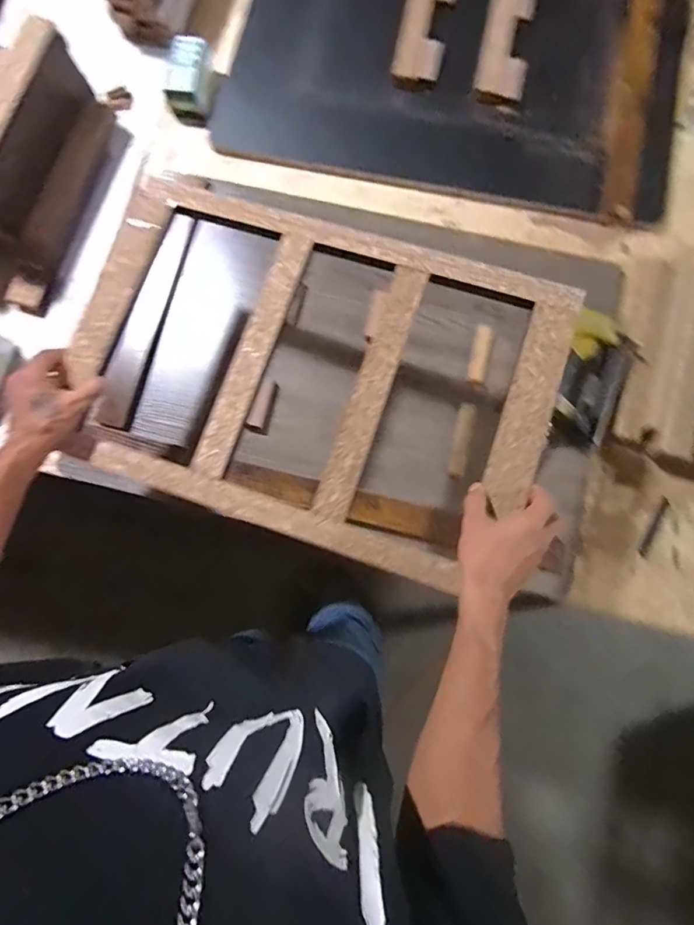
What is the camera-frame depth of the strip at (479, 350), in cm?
73.0
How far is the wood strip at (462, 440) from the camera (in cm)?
71.1
